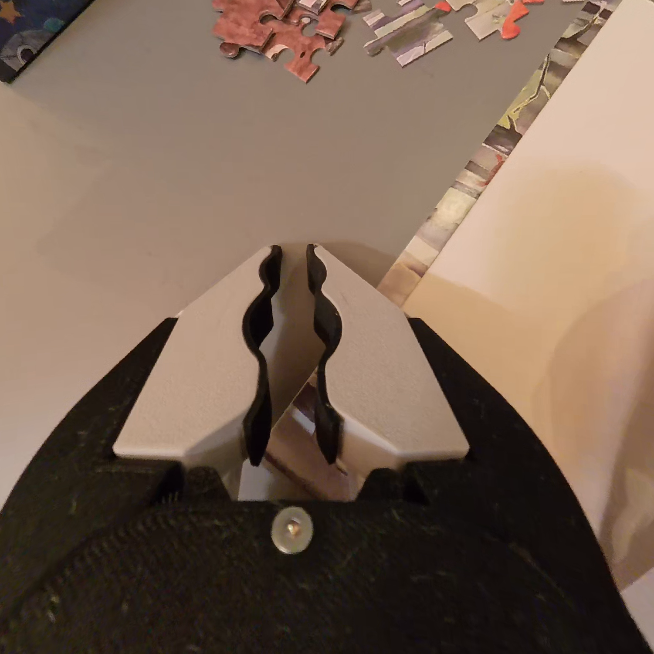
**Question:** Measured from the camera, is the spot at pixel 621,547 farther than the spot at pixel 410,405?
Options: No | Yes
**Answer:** Yes

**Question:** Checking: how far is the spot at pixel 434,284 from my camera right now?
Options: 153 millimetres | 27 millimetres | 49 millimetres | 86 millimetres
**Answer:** 153 millimetres

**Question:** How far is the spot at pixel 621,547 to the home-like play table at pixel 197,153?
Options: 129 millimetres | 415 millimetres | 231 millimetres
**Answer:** 231 millimetres

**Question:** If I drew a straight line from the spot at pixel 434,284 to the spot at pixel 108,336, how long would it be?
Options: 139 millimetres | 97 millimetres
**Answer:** 139 millimetres

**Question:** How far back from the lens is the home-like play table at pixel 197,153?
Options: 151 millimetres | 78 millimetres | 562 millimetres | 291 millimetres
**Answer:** 151 millimetres

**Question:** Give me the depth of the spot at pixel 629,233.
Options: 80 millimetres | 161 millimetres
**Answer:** 161 millimetres

